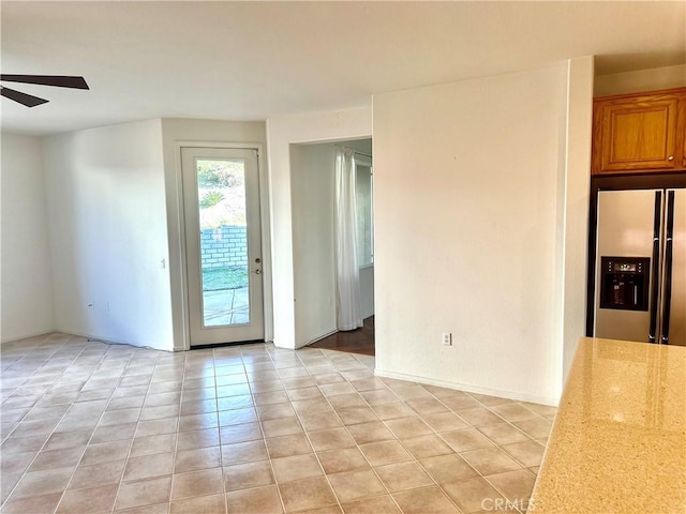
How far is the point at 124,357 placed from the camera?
492cm

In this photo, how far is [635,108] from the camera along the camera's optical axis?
3.06 m

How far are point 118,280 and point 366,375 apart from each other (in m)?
3.29

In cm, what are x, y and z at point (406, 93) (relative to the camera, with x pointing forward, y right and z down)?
(380, 54, -139)

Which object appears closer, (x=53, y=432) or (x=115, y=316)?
(x=53, y=432)

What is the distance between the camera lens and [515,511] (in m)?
2.27

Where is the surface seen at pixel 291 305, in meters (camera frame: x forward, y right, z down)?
(5.05, -0.59, 0.55)

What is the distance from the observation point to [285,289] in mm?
5066

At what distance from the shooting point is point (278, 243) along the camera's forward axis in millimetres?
5078

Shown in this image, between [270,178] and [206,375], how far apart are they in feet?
7.25

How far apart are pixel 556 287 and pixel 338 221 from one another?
2911 mm

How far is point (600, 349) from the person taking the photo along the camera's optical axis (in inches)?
77.6

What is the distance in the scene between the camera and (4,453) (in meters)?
2.93

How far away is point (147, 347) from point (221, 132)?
2.65 m

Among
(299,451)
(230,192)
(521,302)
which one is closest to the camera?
(299,451)

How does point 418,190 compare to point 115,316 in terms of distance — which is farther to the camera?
point 115,316

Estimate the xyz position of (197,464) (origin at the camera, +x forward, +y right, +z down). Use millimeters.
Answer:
(2766, -900, 1285)

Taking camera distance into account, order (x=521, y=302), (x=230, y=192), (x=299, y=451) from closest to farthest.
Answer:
(x=299, y=451), (x=521, y=302), (x=230, y=192)

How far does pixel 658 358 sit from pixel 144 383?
12.9 feet

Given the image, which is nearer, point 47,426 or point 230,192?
point 47,426

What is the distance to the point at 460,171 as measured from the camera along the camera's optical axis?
3.66 meters

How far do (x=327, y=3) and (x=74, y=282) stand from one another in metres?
5.25

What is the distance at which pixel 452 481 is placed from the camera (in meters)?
2.53
